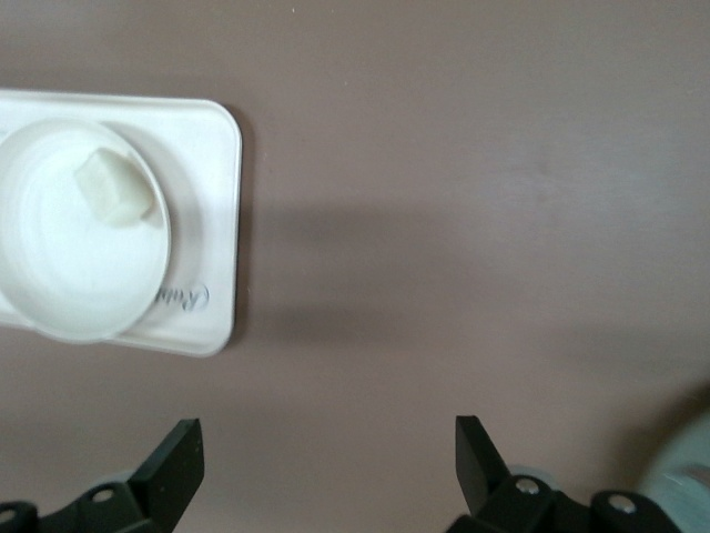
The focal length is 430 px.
Query: Would you say the surface at (662, 351) lies more than 700 mm from where the camera is?
Options: No | Yes
Result: No
Query: Give the depth of the surface at (344, 419) relative to the camera.
Options: 2022 mm | 662 mm | 1157 mm | 379 mm
Result: 379 mm
Query: How far are the surface at (327, 101) and the surface at (220, 462) from each other?
Options: 1233 mm | 344 mm | 651 mm
Result: 344 mm
Query: Need depth of the surface at (205, 452) from the camera.
Options: 411 mm | 1815 mm | 864 mm | 3816 mm
Result: 411 mm
Query: Tell me the distance from the viewpoint to the surface at (127, 291).
Options: 188 mm | 89 mm | 42 mm | 401 mm
Result: 401 mm
Query: Is the surface at (327, 101) farther from the camera than the surface at (220, 462), or is it the other way around?
Options: the surface at (220, 462) | the surface at (327, 101)
Result: the surface at (220, 462)
